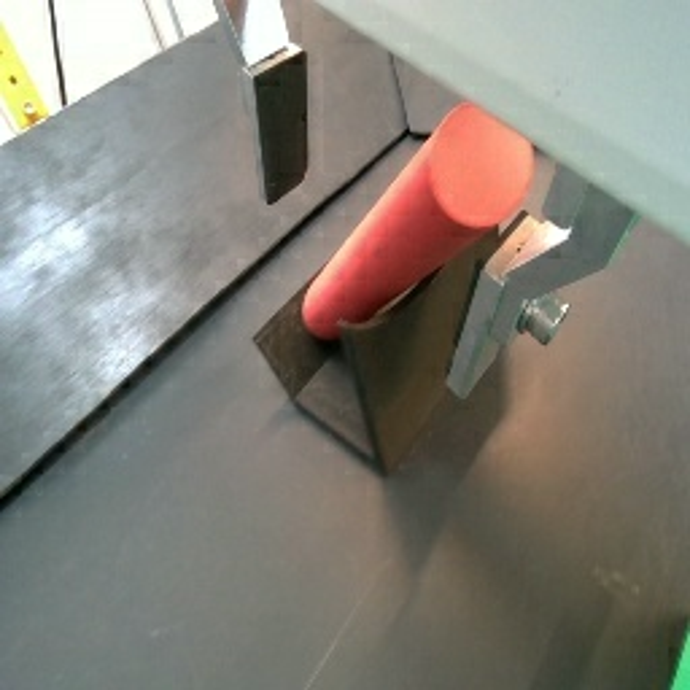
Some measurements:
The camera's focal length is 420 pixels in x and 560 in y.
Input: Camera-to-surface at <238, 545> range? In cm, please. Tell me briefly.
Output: 22.3 centimeters.
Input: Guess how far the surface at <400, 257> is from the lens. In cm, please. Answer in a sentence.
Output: The depth is 17.7 centimeters.
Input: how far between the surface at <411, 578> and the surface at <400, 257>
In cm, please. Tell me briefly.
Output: 10.5 centimeters
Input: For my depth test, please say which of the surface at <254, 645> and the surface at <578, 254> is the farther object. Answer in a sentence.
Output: It would be the surface at <254, 645>.
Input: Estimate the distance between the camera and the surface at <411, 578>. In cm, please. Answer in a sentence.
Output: It's roughly 18.5 centimeters from the lens.
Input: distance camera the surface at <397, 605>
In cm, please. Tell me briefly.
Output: 18.0 centimeters or so.
